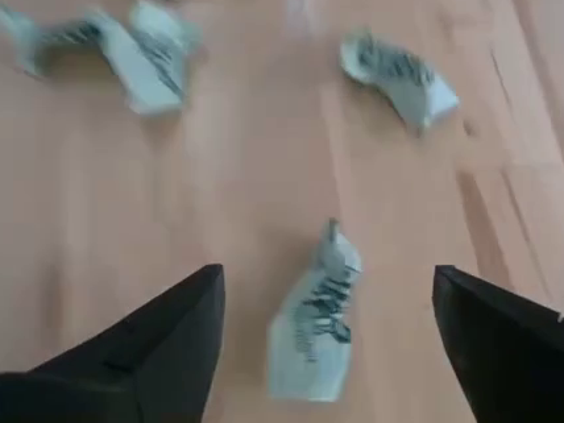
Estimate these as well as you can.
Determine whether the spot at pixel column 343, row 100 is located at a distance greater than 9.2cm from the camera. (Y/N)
Y
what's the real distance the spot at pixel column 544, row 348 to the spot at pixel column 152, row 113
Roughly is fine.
14cm
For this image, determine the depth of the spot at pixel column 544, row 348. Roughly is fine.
6cm
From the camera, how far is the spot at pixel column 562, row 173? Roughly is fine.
16cm
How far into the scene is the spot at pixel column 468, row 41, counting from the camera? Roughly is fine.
17cm
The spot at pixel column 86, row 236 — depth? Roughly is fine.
14cm
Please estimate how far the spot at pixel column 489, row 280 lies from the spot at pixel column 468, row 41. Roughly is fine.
10cm
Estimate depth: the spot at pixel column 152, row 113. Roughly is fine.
15cm
